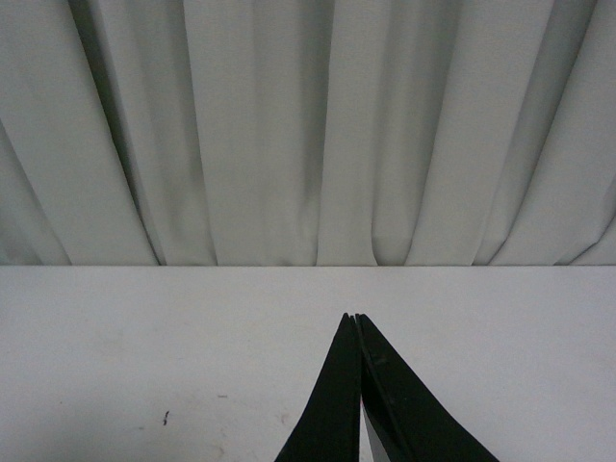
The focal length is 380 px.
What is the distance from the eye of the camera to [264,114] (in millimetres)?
422

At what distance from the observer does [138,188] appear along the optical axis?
499mm

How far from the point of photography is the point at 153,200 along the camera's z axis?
49.4 cm

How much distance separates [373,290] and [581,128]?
0.996 ft

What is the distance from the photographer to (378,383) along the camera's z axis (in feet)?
0.242

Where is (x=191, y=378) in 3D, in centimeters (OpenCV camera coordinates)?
(-12.5, 15.3, 40.7)

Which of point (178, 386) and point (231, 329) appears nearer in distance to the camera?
point (178, 386)

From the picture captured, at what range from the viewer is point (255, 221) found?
514mm

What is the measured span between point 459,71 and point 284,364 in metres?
0.359

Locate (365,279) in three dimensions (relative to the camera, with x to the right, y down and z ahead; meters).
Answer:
(0.081, 0.063, 0.546)

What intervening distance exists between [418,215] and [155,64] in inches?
14.25

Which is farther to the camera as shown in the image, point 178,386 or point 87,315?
point 87,315

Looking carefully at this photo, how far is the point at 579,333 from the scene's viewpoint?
45.6cm

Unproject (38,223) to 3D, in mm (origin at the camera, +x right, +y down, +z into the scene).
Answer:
(-377, -17, 532)

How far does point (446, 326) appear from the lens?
466 millimetres

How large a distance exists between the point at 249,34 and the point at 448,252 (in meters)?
0.377

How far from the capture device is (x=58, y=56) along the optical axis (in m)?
0.387

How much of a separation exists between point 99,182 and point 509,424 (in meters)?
0.530

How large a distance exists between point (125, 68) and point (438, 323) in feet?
1.492

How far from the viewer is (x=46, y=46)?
15.03 inches

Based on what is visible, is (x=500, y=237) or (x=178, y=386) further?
(x=500, y=237)
